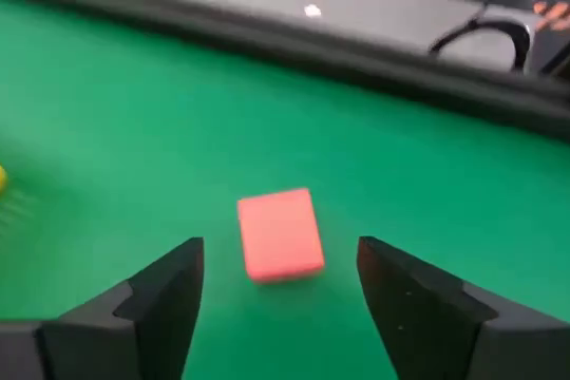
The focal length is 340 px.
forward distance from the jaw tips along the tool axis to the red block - 0.023 meters
